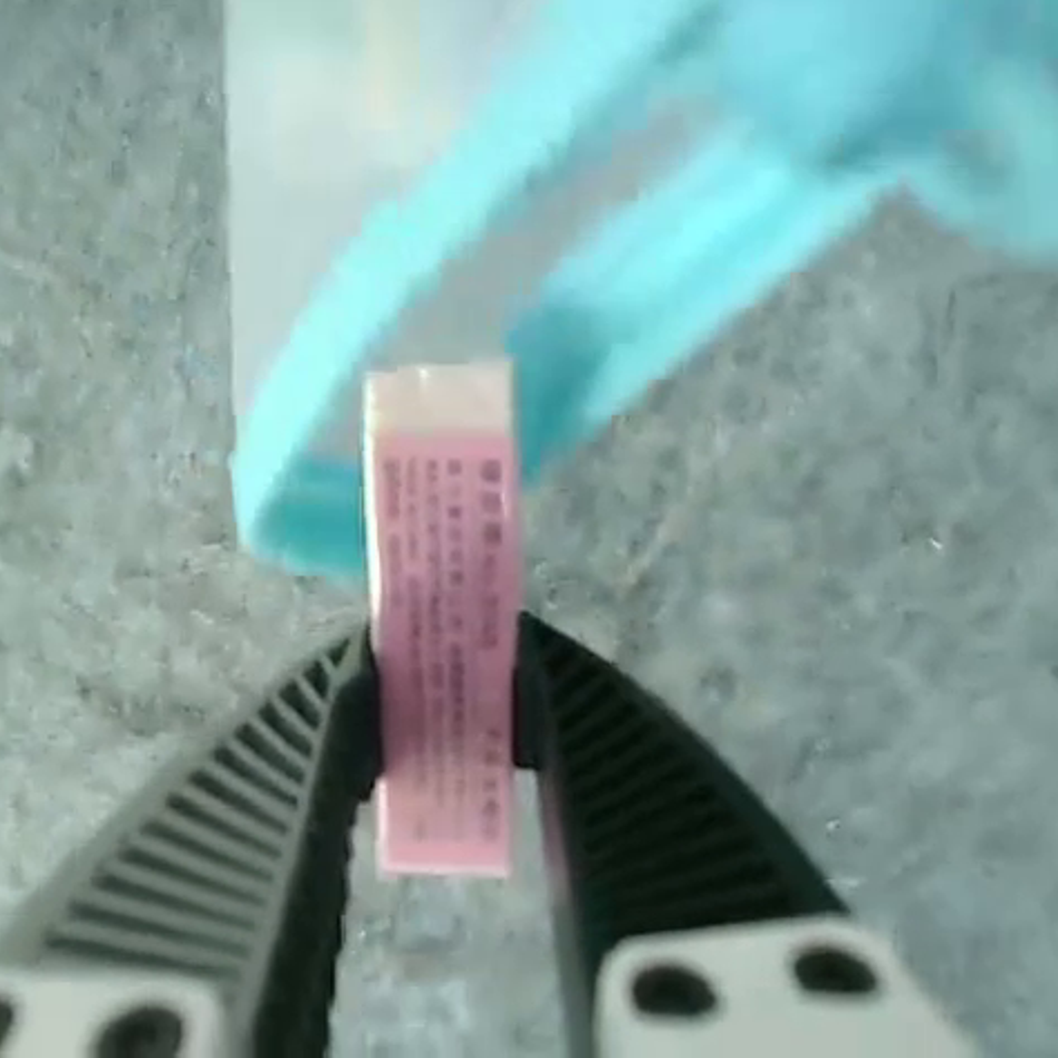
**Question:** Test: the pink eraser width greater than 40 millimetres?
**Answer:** no

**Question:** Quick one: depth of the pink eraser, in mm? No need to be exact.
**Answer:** 116 millimetres

